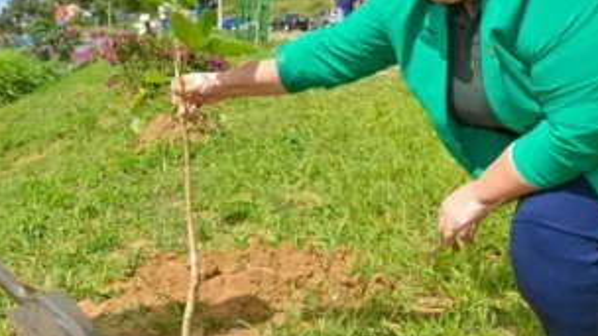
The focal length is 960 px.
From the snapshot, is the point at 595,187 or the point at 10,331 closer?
the point at 595,187

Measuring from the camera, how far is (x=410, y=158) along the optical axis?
15.9 ft

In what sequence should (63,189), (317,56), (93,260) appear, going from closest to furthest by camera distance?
(317,56) < (93,260) < (63,189)

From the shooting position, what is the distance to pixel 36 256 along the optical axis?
405 cm

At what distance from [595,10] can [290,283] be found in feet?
5.10

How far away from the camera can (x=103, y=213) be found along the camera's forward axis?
4783 mm

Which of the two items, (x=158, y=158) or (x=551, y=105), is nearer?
(x=551, y=105)

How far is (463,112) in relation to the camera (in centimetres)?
223

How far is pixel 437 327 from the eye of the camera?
2763 mm

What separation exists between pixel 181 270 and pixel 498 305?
3.63 feet

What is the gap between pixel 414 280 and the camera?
319 centimetres

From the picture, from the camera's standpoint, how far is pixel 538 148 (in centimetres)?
199

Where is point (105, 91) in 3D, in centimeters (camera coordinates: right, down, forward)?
(-286, -113, 1393)

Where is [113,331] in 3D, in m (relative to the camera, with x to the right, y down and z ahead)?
(-0.57, 0.50, 2.95)

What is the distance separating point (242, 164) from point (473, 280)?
92.1 inches

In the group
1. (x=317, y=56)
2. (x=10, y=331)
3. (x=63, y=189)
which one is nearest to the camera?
(x=317, y=56)

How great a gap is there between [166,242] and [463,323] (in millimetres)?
1405

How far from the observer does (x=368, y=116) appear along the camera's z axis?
6491 millimetres

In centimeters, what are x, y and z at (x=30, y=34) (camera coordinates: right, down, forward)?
(-812, -403, 2808)

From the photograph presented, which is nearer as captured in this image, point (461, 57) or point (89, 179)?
point (461, 57)

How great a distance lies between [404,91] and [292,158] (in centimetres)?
297

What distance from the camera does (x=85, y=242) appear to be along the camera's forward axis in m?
4.07

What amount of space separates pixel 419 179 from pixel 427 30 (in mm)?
2159
